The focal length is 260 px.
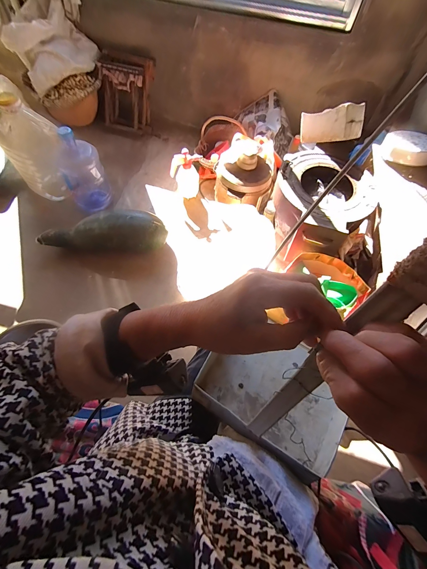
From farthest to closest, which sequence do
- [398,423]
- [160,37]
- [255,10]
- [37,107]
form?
[37,107], [160,37], [255,10], [398,423]

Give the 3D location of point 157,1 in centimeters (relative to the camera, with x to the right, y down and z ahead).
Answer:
(-27.9, -141.4, 128.3)

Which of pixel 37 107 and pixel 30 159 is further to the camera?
pixel 37 107

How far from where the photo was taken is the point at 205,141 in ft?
5.09

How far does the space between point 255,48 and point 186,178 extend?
0.76 m

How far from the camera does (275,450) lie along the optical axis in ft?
1.38

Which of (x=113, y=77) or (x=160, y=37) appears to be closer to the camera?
(x=160, y=37)

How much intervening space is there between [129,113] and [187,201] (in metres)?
0.72

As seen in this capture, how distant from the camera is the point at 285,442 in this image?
1.601 feet

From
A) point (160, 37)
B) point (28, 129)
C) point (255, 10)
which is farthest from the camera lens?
point (160, 37)

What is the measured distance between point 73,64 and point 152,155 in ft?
1.93

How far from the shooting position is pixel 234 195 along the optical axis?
1226 millimetres

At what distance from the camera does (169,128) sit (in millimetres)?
1720

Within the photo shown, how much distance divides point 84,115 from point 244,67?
98.2 cm

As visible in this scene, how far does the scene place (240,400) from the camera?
20.82 inches

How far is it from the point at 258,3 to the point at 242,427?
1777mm

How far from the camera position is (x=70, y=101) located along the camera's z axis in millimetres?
1483

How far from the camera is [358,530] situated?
0.51m

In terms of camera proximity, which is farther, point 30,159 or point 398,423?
point 30,159

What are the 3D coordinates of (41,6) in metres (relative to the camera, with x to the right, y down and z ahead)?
(-0.861, -1.398, 1.288)

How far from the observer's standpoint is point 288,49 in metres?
1.30

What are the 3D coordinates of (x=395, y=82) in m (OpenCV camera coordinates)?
(0.906, -1.004, 1.277)

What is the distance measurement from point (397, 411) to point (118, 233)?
120.1 cm
